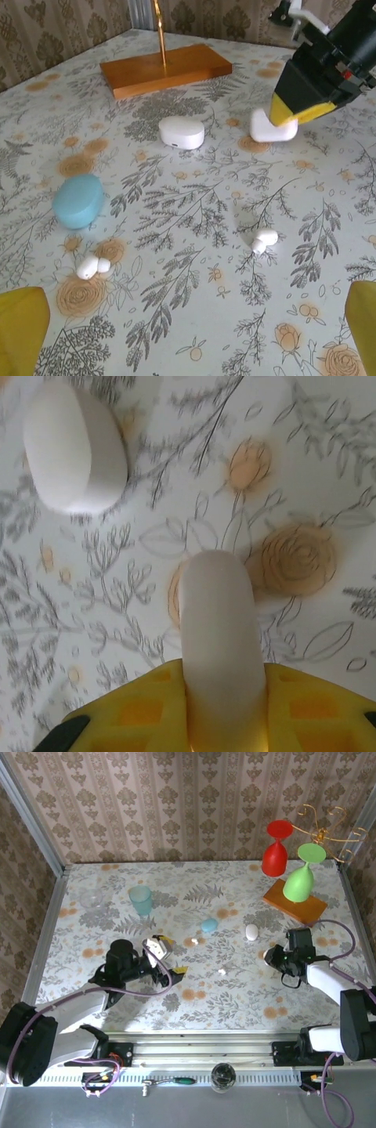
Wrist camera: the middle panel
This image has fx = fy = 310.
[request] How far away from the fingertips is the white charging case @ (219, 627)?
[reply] 2.6 cm
